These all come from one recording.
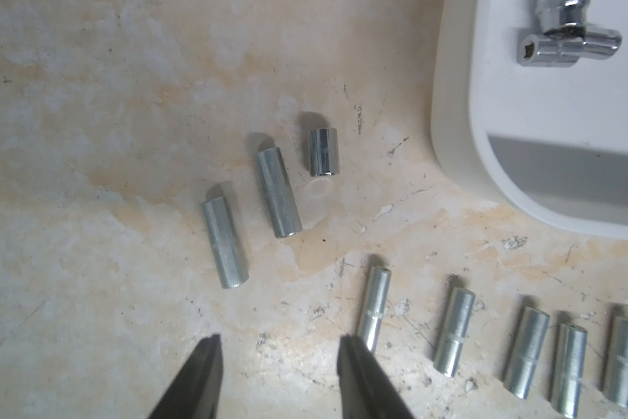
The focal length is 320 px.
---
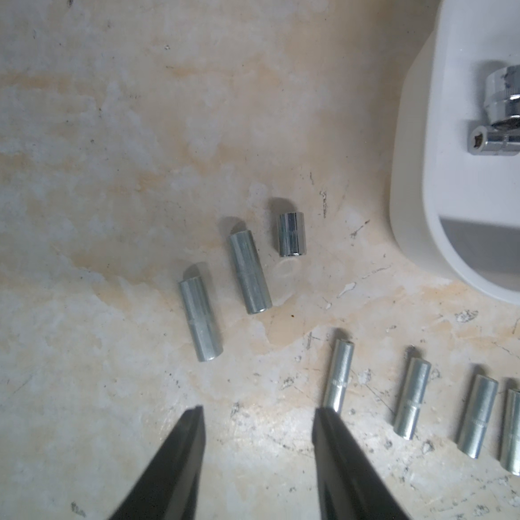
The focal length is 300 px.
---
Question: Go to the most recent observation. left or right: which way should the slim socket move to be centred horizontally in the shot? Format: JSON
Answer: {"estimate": "left"}

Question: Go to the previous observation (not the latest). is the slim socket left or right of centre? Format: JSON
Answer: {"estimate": "right"}

